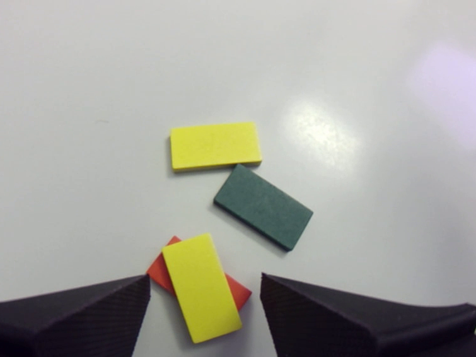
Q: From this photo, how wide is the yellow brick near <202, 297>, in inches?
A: 0.8 inches
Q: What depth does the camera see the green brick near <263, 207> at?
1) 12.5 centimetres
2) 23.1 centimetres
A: 1
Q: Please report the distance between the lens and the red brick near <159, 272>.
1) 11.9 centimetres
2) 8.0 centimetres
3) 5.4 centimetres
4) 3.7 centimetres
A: 1
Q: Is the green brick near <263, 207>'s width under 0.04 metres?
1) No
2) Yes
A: 2
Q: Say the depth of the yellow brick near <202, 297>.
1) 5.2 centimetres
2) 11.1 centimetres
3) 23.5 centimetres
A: 2
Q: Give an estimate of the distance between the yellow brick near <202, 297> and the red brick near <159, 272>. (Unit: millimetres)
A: 21 millimetres
